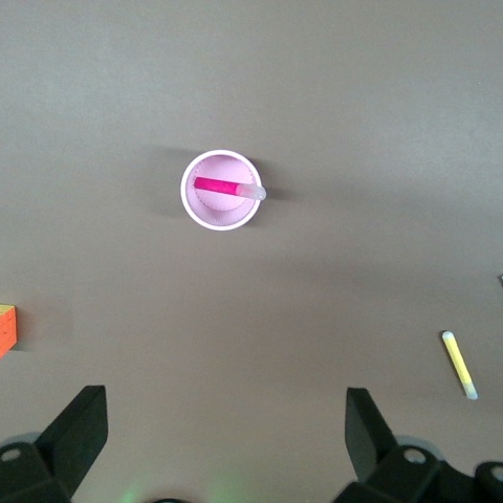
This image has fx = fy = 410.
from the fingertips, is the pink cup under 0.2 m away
no
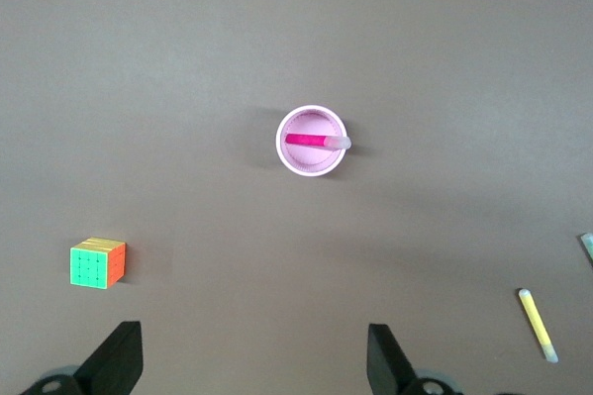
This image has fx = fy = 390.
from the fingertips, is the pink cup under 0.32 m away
no
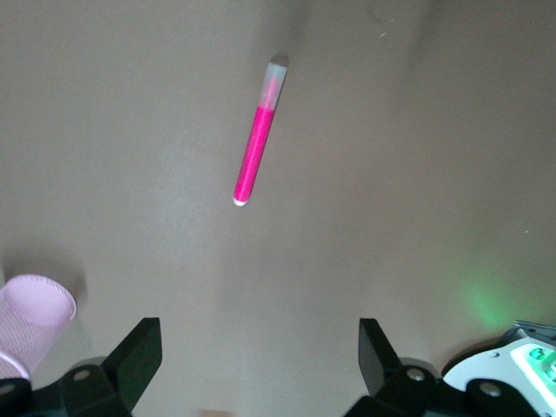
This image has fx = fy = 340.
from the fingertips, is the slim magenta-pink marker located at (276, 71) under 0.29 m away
yes
